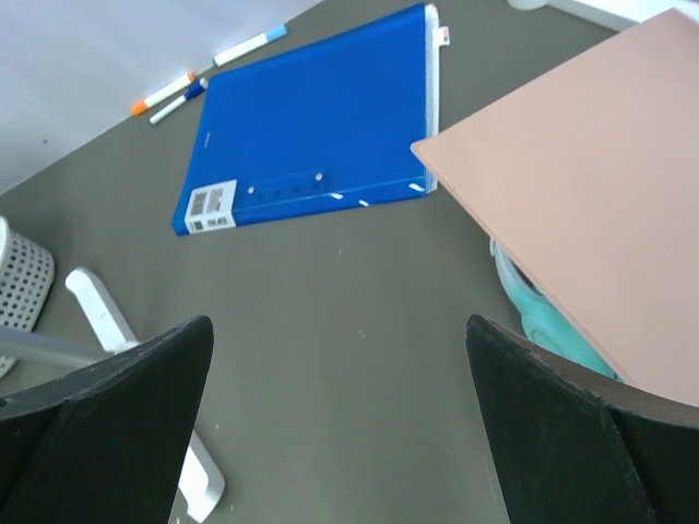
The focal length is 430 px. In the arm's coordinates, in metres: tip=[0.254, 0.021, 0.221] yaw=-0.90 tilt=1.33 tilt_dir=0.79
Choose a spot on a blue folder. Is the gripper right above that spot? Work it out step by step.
Blue folder: at (309, 128)
Where the gripper would land: (463, 398)
Error right in the picture ≈ -0.137 m
Error up in the picture ≈ 0.302 m
Picture right, in the arm's axes = (cos(yaw), sin(yaw)) = (cos(-0.90), sin(-0.90)) = (0.622, -0.783)
Picture up, in the arm's axes = (-sin(yaw), cos(yaw)) = (0.783, 0.622)
Move = error right × picture right + error up × picture up = -0.137 × (0.622, -0.783) + 0.302 × (0.783, 0.622) = (0.151, 0.295) m
Goal = tip + move = (0.254, 0.021) + (0.151, 0.295) = (0.405, 0.316) m
Distance to move = √(0.151² + 0.295²) = 0.331 m
Lined up (within 0.02 m)? 0.331 ≥ 0.02, so no
